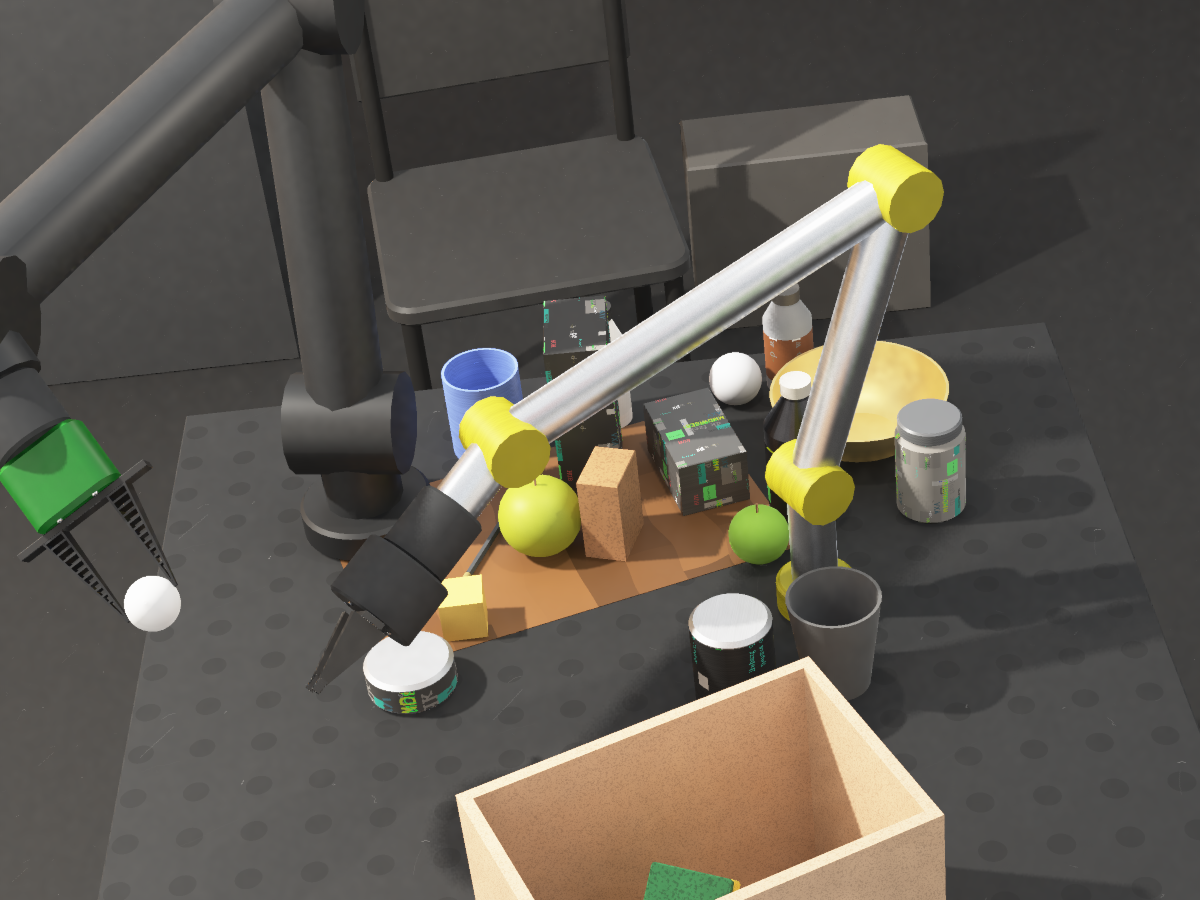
Which of these is closer to the viewer: the cube @ (464, 609) or the surface at (46, 369)?
(1) the cube @ (464, 609)
(2) the surface at (46, 369)
(1) the cube @ (464, 609)
Which of these is closer to the viewer: the ball @ (152, 603) or the jar @ (930, 461)?
(1) the ball
(2) the jar
(1) the ball
Which of these is closer to the viewer: the surface at (814, 388) or the surface at (885, 357)?
(1) the surface at (885, 357)
(2) the surface at (814, 388)
(2) the surface at (814, 388)
Which of these is closer to the viewer: the pencil @ (483, 551) or the surface at (26, 347)?
(1) the surface at (26, 347)
(2) the pencil @ (483, 551)
(1) the surface at (26, 347)
Which of these is closer to the viewer: the surface at (802, 691) or the surface at (211, 202)?
(1) the surface at (211, 202)
(2) the surface at (802, 691)
(2) the surface at (802, 691)
please estimate depth for the surface at (796, 654)
(1) 9.9 feet
(2) 14.0 feet
(3) 6.9 feet
(4) 4.9 feet
(3) 6.9 feet
